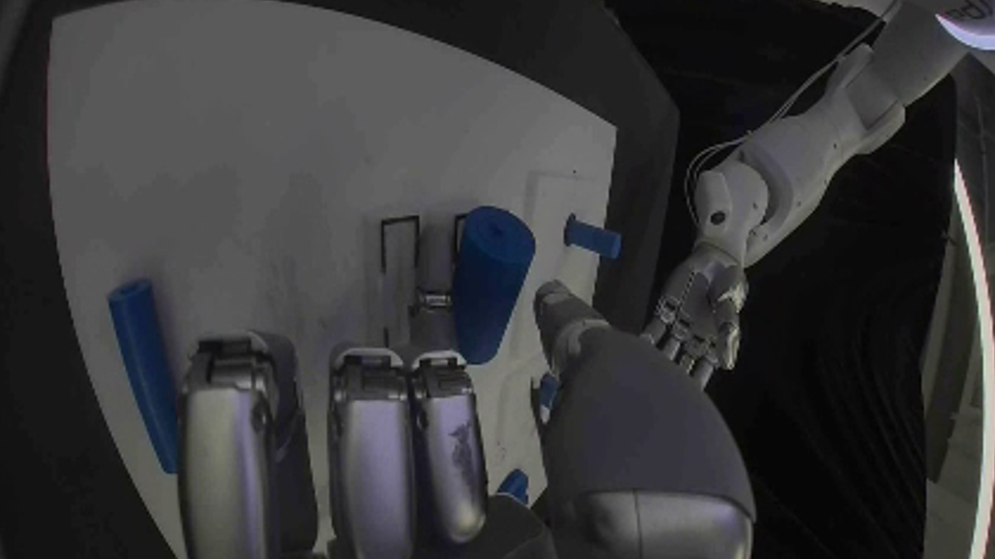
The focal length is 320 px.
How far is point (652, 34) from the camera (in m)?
0.997
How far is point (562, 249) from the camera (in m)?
0.251
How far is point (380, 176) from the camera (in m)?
0.125
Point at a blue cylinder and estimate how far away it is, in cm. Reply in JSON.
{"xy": [496, 254], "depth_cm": 12.4}
